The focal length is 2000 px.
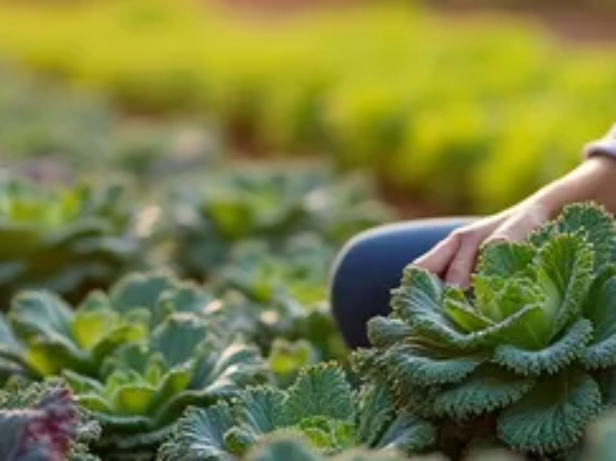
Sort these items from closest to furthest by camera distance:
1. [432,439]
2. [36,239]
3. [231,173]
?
1. [432,439]
2. [36,239]
3. [231,173]

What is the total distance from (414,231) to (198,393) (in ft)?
1.90

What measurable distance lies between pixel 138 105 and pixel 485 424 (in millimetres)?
8317

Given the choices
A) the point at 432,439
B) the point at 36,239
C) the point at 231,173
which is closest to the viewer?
the point at 432,439

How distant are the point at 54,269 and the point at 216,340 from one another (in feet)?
3.24

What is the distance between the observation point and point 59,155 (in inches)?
232

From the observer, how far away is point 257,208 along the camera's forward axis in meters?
4.46

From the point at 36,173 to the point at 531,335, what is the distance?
2522 mm

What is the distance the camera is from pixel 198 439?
98.9 inches

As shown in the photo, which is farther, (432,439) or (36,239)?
(36,239)

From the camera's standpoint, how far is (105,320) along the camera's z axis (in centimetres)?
307

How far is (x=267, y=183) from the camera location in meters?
4.71

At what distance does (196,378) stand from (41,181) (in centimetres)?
172

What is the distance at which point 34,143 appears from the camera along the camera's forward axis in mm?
6125

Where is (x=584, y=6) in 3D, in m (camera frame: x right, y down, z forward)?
(2.42, -1.96, 17.38)

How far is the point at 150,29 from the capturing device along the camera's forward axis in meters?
13.2

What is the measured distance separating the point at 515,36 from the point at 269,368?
265 inches

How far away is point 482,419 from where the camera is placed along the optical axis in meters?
2.55

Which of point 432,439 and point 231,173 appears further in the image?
point 231,173

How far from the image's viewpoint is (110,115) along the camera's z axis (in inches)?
289

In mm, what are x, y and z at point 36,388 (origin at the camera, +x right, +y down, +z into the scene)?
(-353, 206, 2643)

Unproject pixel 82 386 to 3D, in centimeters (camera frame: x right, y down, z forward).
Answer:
(-32, 22, 287)
